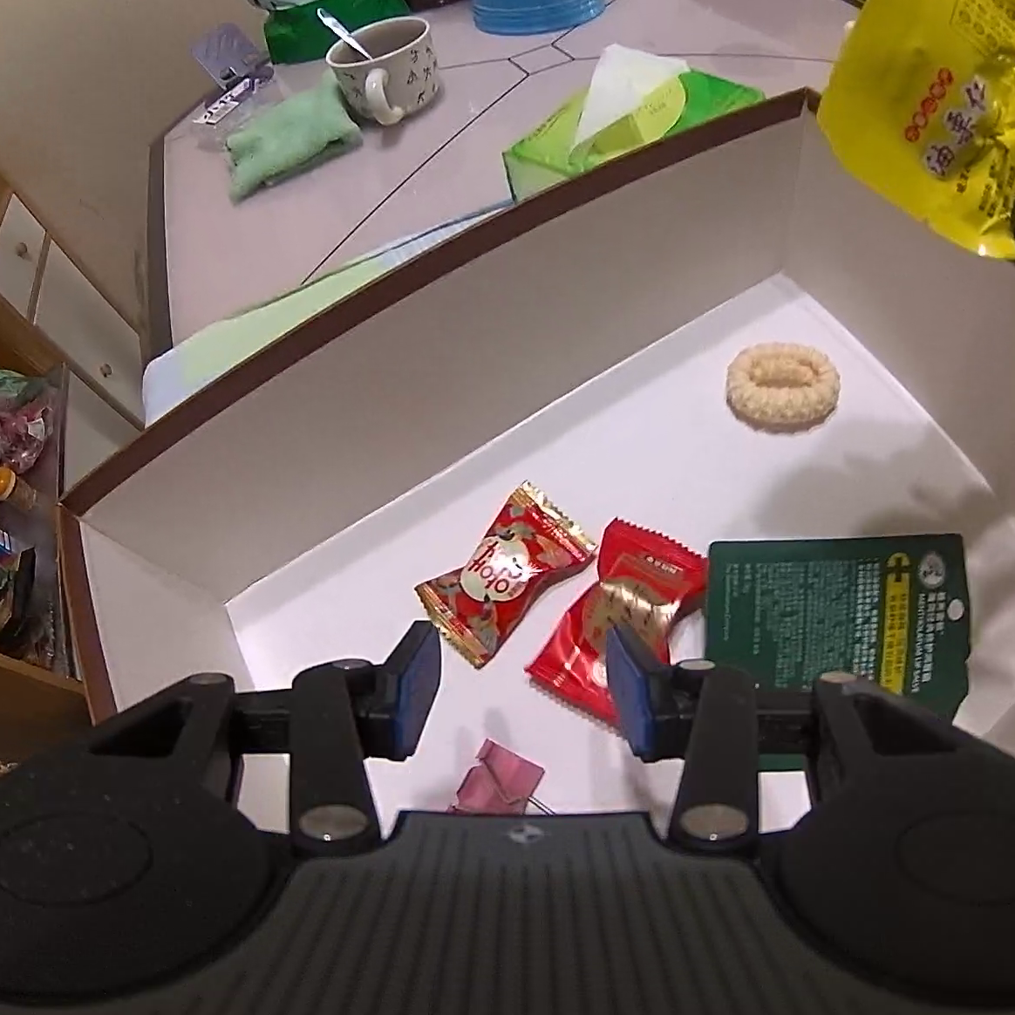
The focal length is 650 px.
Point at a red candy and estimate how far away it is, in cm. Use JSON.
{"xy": [650, 578], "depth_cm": 24.5}
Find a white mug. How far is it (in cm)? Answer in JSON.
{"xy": [393, 86], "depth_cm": 43.1}
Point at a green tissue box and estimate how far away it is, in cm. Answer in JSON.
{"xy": [538, 161], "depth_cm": 31.2}
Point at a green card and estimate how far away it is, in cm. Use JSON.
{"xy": [882, 609], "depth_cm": 21.2}
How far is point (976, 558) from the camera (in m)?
0.239
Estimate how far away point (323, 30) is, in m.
0.545
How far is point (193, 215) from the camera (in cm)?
47.4
